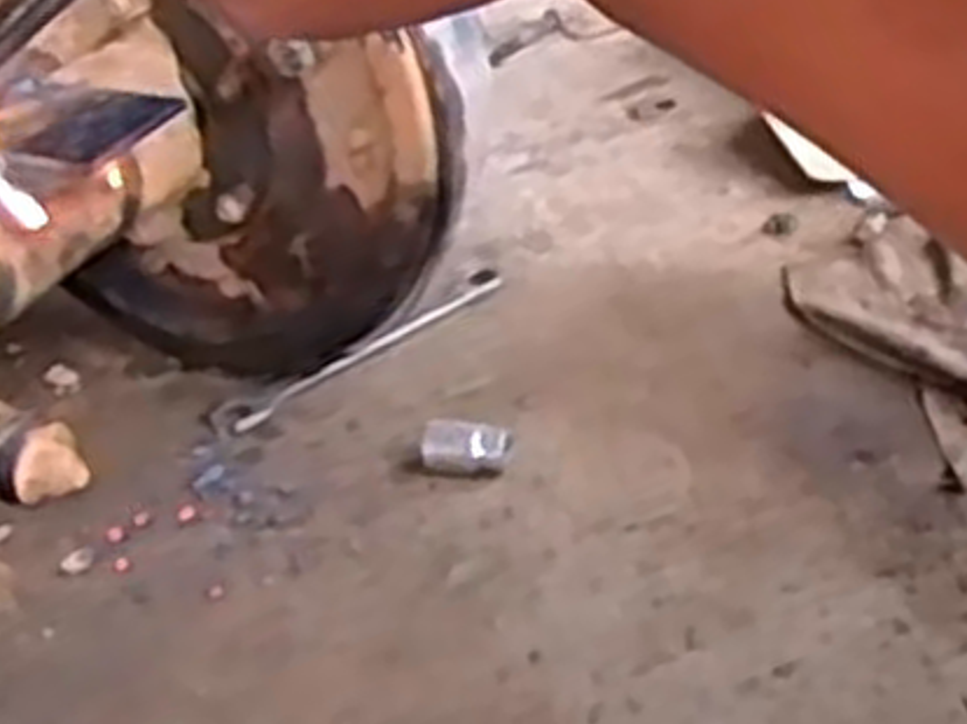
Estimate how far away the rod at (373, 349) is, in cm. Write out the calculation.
Endpoints: (220, 422), (501, 275)
Physical size ~ 17.3 cm
Size in the image = sqrt((501 - 220)**2 + (422 - 275)**2) = 317 px
Focal length ~ 1680 px
Depth = focal length * physical size / size in the image = 1680 * 17.3 / 317 = 91.7 cm
